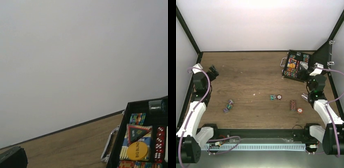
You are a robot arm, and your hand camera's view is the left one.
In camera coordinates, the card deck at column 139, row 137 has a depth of 0.371 metres.
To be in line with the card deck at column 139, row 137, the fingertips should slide 0.093 metres right.
